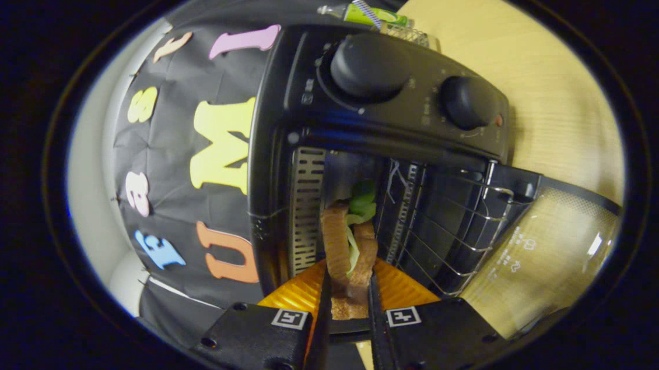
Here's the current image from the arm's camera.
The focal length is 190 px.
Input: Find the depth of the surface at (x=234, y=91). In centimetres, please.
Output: Roughly 53.4 centimetres from the viewpoint.
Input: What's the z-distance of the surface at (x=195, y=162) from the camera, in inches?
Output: I'd estimate 23.4 inches.
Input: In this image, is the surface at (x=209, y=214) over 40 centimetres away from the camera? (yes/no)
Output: yes
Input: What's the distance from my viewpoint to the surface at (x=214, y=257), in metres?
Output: Its depth is about 0.654 metres.
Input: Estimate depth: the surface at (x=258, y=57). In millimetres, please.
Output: Around 494 millimetres.
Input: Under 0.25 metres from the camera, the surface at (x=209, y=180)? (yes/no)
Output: no
